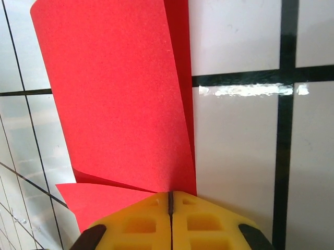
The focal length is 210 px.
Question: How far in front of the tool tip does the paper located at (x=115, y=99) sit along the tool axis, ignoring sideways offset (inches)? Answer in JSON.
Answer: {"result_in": 1.0}

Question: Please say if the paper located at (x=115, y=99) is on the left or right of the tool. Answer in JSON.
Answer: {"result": "left"}

